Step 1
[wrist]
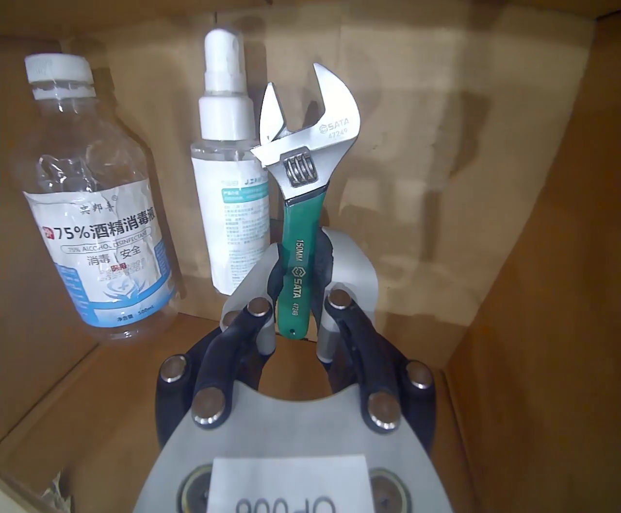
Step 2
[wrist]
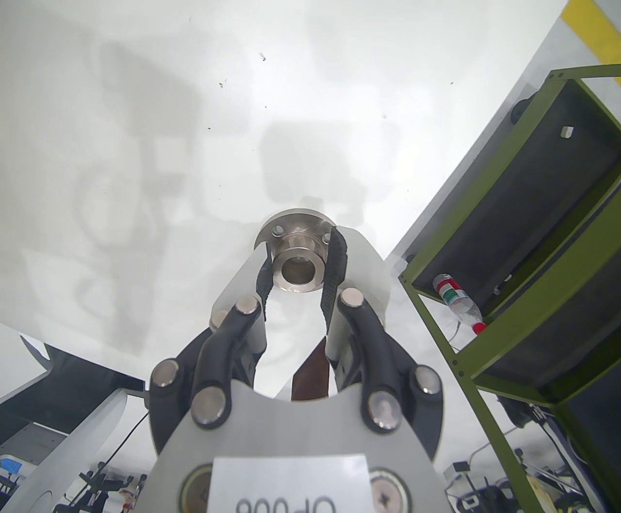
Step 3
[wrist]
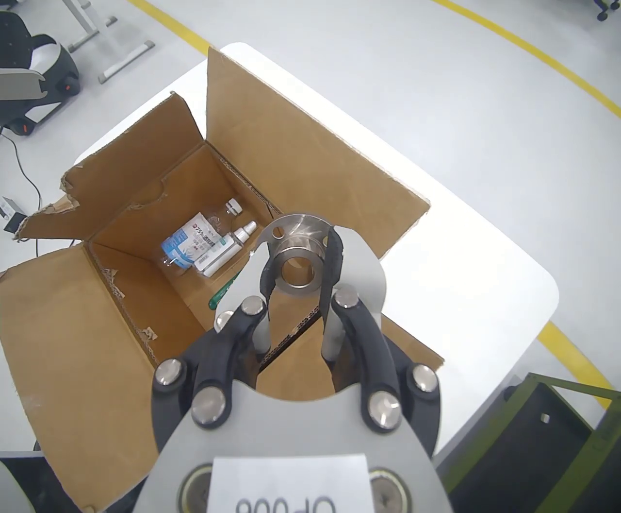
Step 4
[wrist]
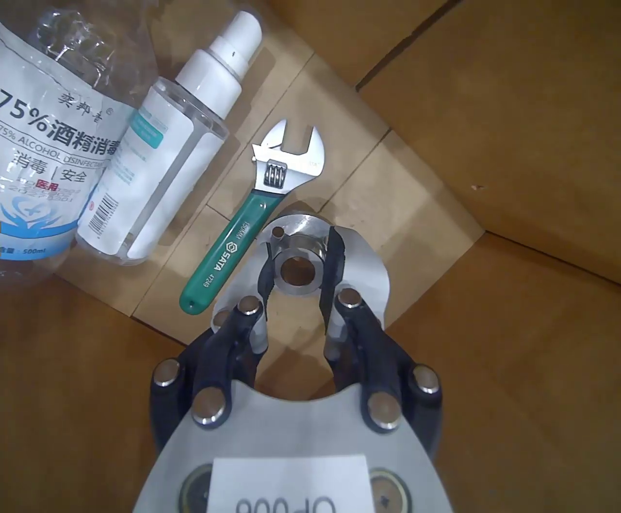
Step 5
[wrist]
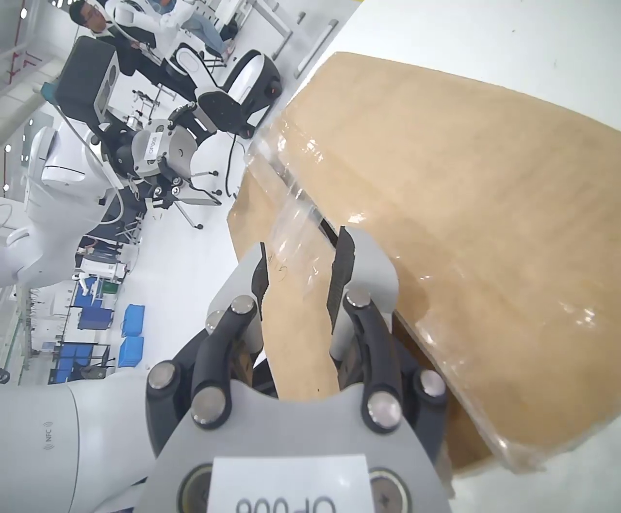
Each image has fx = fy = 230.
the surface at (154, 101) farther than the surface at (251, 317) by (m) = 3.998
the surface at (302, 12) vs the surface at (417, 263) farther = surface at (302, 12)
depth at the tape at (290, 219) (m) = 0.207
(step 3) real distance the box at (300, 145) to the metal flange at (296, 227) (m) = 0.143
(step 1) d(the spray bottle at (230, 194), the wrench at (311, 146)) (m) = 0.046
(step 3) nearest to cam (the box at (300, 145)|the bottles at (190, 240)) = box
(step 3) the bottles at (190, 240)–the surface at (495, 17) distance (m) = 2.469
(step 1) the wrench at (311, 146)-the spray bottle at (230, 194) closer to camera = wrench
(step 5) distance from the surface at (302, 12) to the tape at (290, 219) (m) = 2.793
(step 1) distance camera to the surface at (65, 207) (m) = 0.114
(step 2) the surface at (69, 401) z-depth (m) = 0.528
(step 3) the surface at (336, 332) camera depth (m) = 0.084
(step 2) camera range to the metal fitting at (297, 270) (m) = 0.124
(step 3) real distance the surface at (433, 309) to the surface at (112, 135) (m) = 0.860
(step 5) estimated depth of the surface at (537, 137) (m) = 0.099
